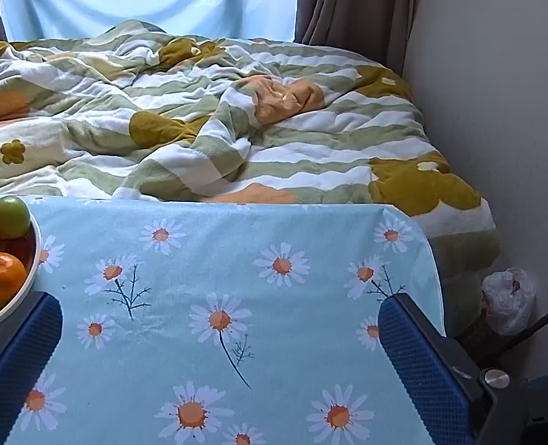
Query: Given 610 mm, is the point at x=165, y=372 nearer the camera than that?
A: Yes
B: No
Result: A
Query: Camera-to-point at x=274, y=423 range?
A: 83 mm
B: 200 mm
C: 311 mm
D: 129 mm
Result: C
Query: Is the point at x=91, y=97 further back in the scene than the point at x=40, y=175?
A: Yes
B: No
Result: A
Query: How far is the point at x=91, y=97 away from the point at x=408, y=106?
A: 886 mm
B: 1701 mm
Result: A
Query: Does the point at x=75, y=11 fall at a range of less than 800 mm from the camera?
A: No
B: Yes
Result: A
